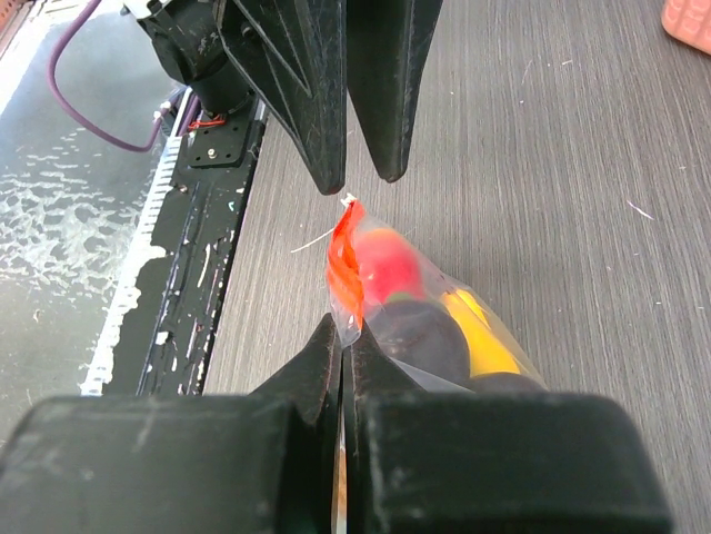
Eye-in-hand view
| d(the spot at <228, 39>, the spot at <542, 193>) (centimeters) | 31.5 |
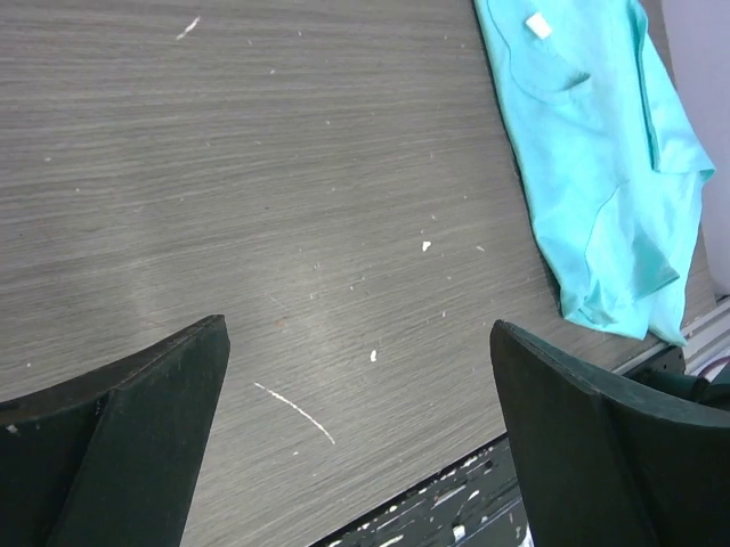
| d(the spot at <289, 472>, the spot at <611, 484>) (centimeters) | 28.0 |
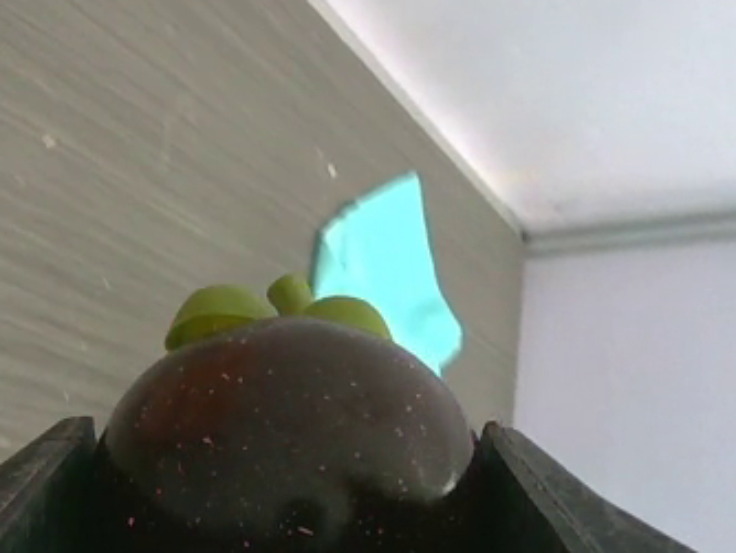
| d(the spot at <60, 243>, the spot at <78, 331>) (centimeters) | 4.4 |
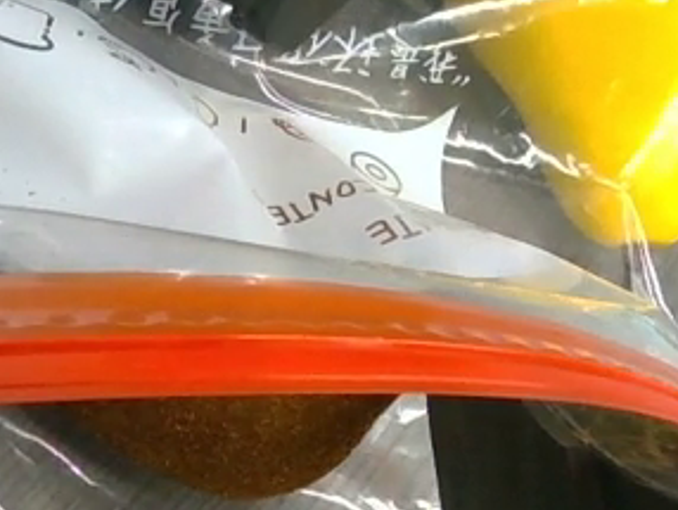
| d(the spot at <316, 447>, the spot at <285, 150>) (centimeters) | 4.1 |
